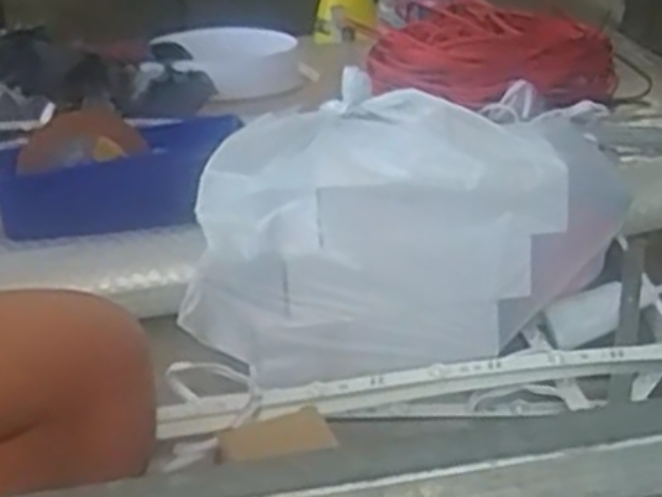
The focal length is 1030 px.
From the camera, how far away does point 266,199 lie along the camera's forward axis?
2.259 ft

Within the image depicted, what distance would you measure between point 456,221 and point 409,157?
52 millimetres

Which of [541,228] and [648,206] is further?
[648,206]

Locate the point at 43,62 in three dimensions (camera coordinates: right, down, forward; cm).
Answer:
(-34.9, -23.0, 132.2)

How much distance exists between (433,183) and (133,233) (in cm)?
27.0

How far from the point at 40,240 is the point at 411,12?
0.58 meters

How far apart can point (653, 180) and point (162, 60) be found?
2.229 ft

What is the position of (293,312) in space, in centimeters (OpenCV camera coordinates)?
(-2.4, 4.1, 68.8)

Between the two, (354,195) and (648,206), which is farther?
(648,206)

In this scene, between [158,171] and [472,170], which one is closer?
[472,170]

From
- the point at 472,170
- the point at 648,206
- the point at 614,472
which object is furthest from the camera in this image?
the point at 648,206

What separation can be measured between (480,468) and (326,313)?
417 mm

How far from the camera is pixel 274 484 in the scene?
0.28 meters

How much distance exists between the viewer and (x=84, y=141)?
862mm

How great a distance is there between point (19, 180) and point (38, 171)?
0.61 inches

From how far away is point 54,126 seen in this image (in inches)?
34.24

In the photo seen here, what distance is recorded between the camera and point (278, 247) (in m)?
0.68

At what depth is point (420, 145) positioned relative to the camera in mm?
669

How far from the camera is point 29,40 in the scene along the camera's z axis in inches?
52.48

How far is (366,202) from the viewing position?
0.67 m

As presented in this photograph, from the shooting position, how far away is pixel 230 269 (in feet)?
2.24

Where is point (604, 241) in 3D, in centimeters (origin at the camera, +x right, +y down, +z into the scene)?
(19.2, -0.4, 71.0)

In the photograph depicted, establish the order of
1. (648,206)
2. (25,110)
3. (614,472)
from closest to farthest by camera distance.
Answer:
(614,472)
(648,206)
(25,110)
